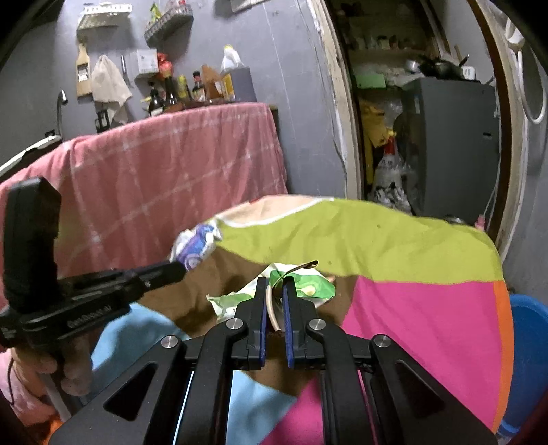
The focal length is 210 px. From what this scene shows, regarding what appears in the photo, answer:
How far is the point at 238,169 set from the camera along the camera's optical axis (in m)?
0.49

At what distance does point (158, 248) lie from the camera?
335 mm

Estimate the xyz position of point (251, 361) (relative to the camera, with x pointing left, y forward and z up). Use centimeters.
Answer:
(0.7, 6.4, -4.7)

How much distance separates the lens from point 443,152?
71.6 centimetres

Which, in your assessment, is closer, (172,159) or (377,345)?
(377,345)

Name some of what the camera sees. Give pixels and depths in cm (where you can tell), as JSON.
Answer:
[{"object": "thin curved tan strip", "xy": [272, 309]}, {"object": "white-and-purple wrapper", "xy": [197, 242], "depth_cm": 17.7}, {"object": "blue tub", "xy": [530, 356]}, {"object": "green-and-white wrapper", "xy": [308, 287], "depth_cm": 14.0}]

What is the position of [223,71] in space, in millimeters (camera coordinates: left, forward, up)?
(157, 531, 511)

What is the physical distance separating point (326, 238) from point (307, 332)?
231mm

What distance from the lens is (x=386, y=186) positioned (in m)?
1.37

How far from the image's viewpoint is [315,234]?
0.31 m

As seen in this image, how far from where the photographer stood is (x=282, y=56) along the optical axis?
1.792 ft

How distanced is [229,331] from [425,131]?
1107mm

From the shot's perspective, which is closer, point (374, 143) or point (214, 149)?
point (214, 149)

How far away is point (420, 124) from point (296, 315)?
3.780ft

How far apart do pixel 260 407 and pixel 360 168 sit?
0.78 meters

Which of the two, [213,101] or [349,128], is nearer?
[213,101]

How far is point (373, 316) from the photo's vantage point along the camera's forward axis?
0.16 m

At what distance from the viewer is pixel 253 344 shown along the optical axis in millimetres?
70
